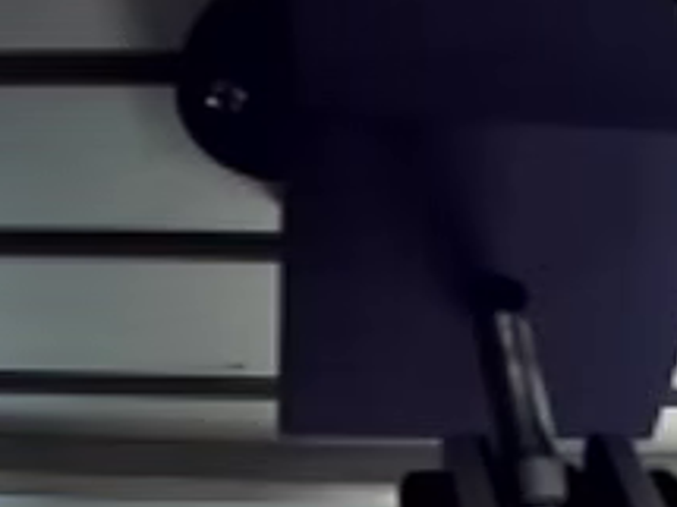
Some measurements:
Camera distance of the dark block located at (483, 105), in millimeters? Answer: about 188 mm
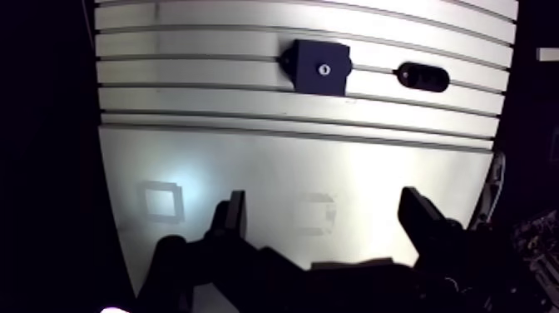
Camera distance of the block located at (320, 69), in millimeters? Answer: about 436 mm
